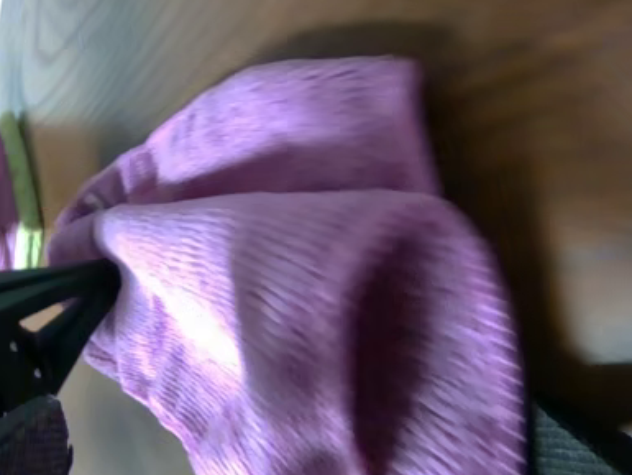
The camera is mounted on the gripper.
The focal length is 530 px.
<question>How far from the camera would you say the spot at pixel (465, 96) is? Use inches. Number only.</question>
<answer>3.8</answer>
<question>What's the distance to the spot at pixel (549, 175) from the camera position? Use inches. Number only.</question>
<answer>3.4</answer>
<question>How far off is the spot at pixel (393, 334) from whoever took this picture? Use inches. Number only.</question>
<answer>3.8</answer>
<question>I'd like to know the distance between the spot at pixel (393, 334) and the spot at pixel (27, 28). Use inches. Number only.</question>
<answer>16.7</answer>
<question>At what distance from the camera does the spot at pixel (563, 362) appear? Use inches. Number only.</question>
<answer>3.5</answer>
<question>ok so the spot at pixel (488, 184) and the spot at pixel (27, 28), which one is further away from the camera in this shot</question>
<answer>spot at pixel (27, 28)</answer>
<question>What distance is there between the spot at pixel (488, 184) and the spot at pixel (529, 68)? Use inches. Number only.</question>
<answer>0.8</answer>
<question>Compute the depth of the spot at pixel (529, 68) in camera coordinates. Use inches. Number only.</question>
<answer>3.4</answer>
